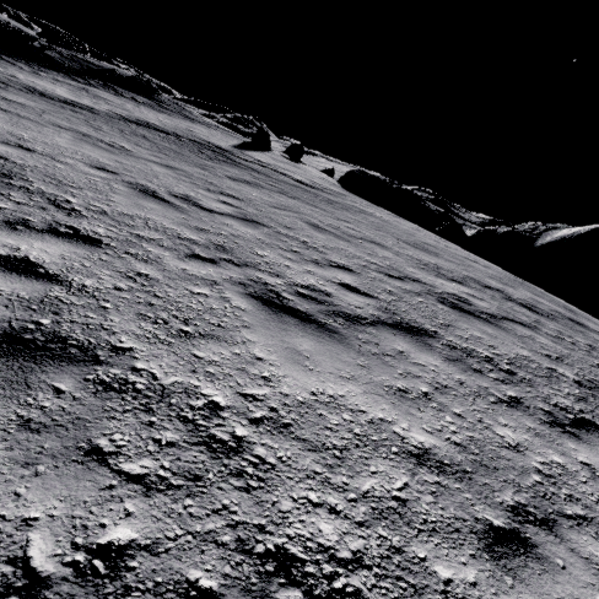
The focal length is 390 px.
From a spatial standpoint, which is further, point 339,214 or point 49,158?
point 339,214

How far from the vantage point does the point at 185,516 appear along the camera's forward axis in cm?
167

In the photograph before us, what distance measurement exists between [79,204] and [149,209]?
44.1 inches

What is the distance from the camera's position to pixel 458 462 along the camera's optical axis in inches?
108

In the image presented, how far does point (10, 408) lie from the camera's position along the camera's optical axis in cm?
190

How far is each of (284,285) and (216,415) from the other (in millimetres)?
2876

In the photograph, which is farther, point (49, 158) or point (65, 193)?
point (49, 158)

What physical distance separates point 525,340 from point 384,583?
239 inches

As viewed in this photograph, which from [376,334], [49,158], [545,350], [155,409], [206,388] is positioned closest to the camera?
[155,409]

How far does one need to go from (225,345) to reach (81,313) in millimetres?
1056

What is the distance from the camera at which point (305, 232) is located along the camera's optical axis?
8.68m

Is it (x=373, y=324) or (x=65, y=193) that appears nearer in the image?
(x=373, y=324)

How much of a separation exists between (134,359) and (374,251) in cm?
763

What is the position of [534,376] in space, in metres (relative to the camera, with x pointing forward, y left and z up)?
(5.07, -3.11, -1.02)

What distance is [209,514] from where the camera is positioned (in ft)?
5.61

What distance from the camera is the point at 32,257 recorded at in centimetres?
343

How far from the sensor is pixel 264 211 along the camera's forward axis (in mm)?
9316

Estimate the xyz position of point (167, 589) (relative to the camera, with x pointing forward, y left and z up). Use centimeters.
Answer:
(137, 48, -107)

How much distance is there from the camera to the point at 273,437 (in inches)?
91.7

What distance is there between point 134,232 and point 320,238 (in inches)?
177

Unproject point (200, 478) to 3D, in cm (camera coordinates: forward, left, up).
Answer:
(188, 48, -88)

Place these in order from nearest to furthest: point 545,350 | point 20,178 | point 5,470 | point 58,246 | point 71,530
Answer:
point 71,530, point 5,470, point 58,246, point 20,178, point 545,350

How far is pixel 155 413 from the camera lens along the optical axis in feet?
7.19
